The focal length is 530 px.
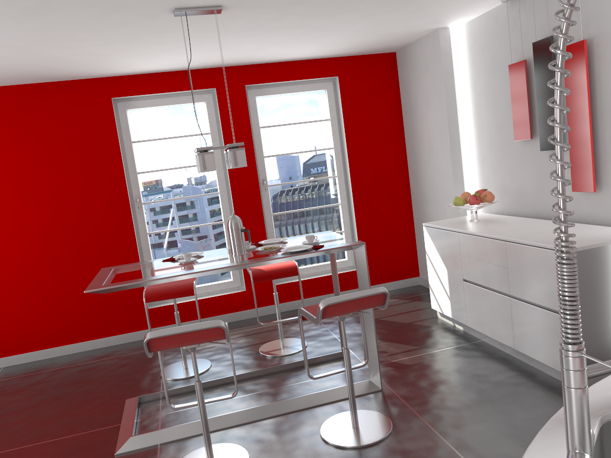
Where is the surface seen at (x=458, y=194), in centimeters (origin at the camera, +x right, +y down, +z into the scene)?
(146, -33, 503)

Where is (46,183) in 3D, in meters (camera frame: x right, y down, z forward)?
(-2.45, -0.43, 5.01)

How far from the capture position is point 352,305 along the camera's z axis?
278 centimetres

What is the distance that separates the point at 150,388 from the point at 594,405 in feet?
11.3

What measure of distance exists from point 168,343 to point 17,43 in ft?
8.04

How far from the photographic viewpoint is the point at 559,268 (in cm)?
89

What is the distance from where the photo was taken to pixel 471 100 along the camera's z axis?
4.88 m

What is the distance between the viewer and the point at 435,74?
16.5ft

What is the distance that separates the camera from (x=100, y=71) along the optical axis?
15.8 feet

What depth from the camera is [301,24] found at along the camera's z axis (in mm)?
4065

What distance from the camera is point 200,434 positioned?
10.6 feet

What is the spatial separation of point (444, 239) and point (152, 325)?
302cm

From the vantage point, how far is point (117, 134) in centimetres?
512

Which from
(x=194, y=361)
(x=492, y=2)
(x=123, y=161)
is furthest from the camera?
(x=123, y=161)

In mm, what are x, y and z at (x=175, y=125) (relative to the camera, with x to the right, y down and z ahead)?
(-1317, -1051, 5371)

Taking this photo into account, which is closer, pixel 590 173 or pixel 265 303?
pixel 590 173

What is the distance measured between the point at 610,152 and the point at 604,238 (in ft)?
2.25

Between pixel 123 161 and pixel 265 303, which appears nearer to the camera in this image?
pixel 123 161

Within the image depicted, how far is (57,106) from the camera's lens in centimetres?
497

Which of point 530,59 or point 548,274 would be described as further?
point 530,59

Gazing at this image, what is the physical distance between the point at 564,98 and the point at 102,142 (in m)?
4.02

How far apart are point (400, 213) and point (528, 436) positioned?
11.2 ft

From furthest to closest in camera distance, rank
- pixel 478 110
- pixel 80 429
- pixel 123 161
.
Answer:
1. pixel 123 161
2. pixel 478 110
3. pixel 80 429
